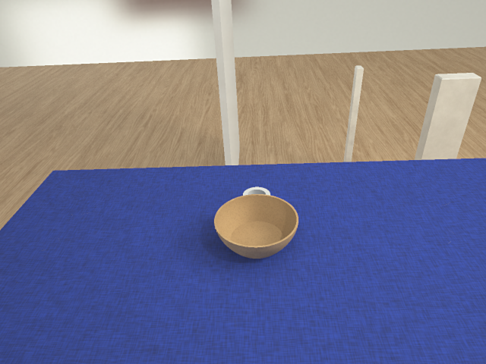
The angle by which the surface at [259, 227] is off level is 0 deg.
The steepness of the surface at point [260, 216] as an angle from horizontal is 54 deg.
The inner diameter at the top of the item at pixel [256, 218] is 4.6 inches.
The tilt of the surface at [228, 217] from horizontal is 63 deg.
